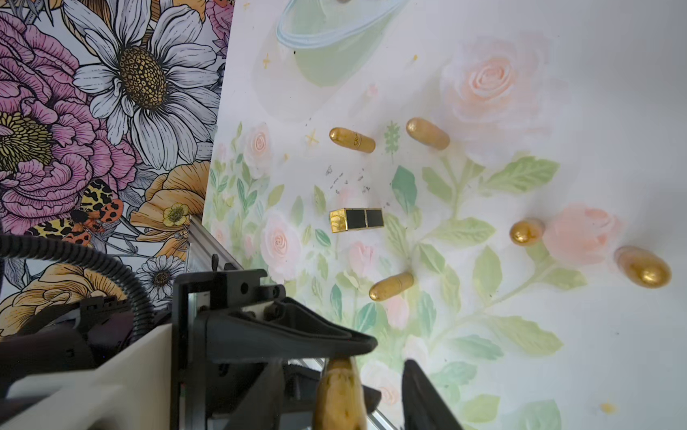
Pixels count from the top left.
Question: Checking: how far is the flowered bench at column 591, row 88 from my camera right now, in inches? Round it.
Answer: Estimated at 9 in.

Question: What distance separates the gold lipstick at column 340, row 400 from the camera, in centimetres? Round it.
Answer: It's about 10 cm away.

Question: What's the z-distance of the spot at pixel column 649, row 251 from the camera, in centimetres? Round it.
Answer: The spot at pixel column 649, row 251 sits about 20 cm away.

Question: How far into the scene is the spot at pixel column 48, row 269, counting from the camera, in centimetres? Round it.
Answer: Somewhere near 53 cm.

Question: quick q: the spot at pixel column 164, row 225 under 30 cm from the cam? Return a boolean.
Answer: False

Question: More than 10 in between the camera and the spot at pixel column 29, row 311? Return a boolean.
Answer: True

